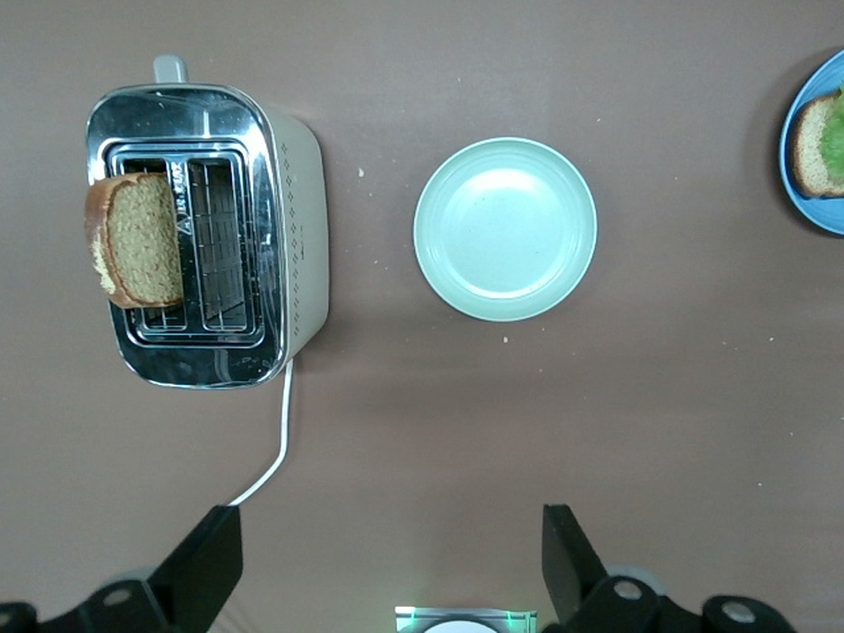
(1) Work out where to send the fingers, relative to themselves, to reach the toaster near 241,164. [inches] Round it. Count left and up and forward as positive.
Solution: (5, 6, 10)
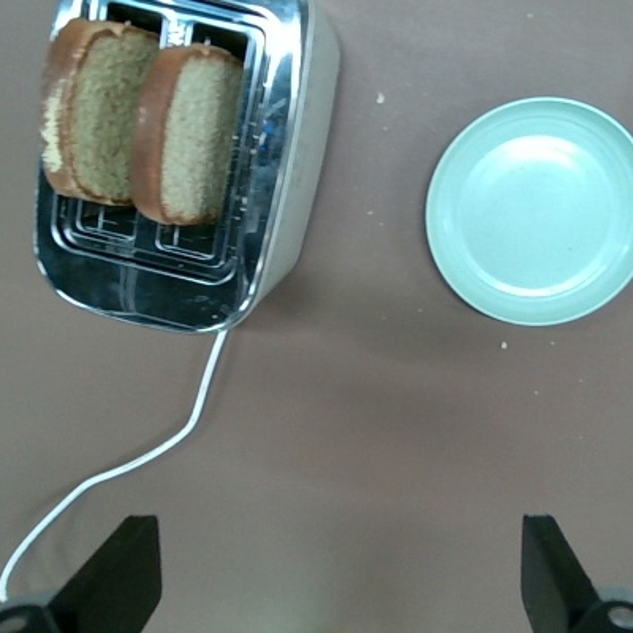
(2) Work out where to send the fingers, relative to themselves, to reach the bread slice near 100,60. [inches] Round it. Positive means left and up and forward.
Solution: (6, 7, 7)
